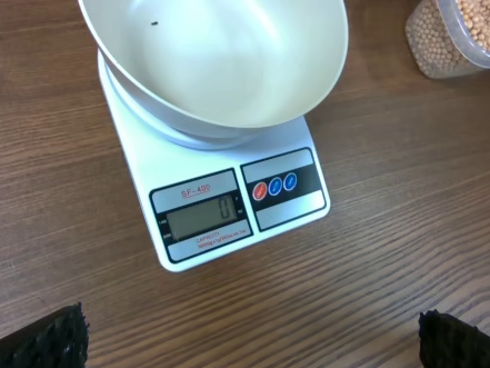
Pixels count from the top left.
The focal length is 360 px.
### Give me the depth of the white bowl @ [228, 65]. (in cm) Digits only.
27.8

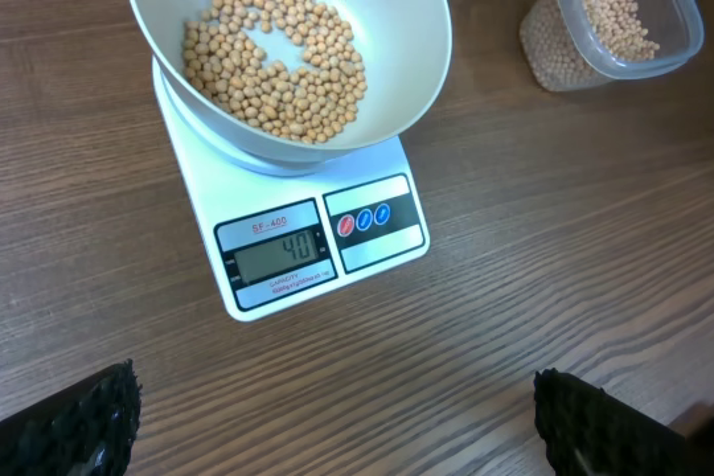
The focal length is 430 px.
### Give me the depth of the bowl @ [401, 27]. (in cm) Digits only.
26.9

